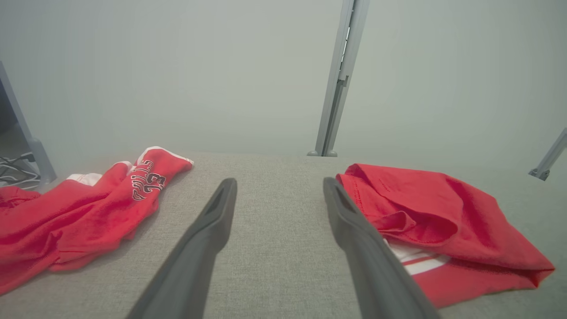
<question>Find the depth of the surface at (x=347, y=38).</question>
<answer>63.6 cm</answer>
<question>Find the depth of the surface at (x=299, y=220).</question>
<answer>27.3 cm</answer>
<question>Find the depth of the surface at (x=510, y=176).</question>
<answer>49.3 cm</answer>
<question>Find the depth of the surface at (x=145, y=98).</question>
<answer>65.3 cm</answer>
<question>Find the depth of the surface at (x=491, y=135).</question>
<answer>81.3 cm</answer>
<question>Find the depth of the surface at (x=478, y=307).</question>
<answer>20.0 cm</answer>
